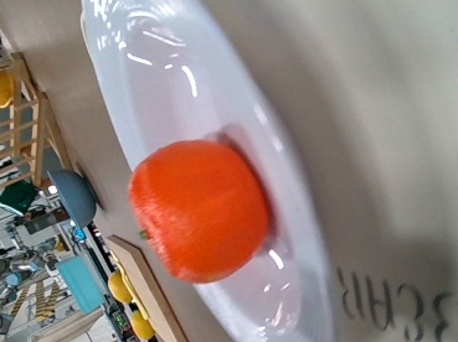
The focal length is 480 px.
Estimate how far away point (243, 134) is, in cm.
23.2
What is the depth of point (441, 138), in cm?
13.6
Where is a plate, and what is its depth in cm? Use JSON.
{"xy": [194, 79], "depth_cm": 24.8}
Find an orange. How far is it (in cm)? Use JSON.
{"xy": [201, 210], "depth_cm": 21.9}
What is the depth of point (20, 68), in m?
0.922
